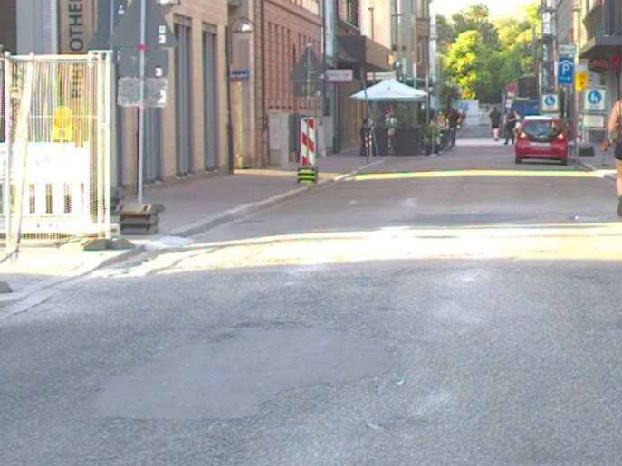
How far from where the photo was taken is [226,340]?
20866 millimetres

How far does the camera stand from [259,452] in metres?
13.8

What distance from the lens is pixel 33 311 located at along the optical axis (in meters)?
24.5

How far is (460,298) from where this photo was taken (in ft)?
78.9

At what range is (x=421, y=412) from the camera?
15.5 m

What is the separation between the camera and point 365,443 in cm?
1411

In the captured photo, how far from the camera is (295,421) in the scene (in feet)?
49.8

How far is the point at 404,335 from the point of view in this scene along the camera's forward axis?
67.1 ft
